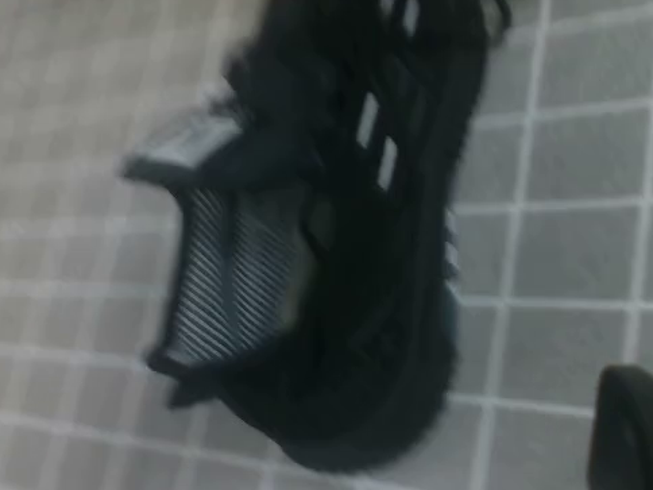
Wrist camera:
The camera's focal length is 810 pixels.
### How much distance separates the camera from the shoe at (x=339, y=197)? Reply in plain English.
In camera coordinates, the shoe at (x=339, y=197) has a depth of 0.305 meters.

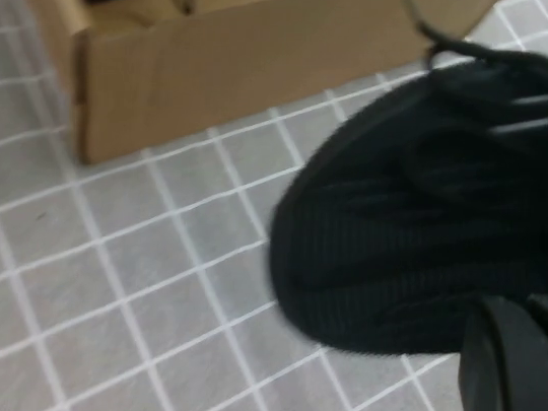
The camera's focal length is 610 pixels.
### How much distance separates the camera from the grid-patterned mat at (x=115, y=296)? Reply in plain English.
In camera coordinates, the grid-patterned mat at (x=115, y=296) has a depth of 0.363 meters.

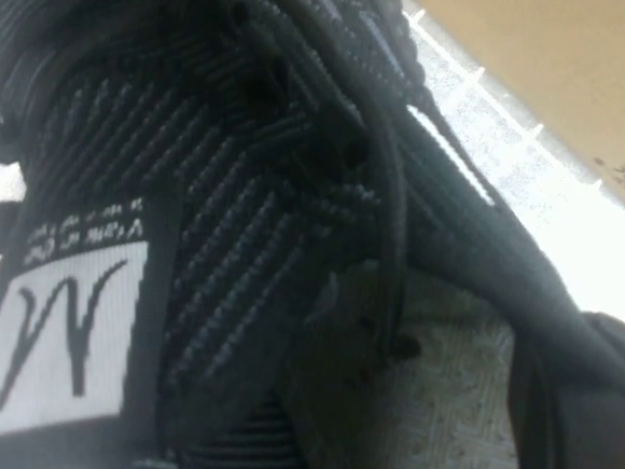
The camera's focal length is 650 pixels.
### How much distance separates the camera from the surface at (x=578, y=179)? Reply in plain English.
In camera coordinates, the surface at (x=578, y=179) has a depth of 0.388 meters.

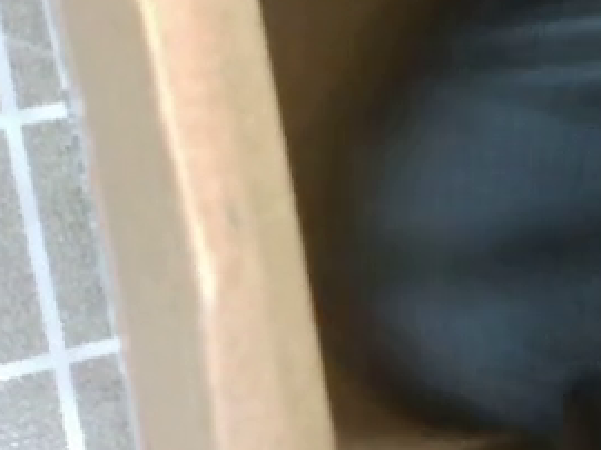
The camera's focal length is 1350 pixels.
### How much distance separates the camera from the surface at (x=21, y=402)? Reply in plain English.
In camera coordinates, the surface at (x=21, y=402) has a depth of 0.222 meters.

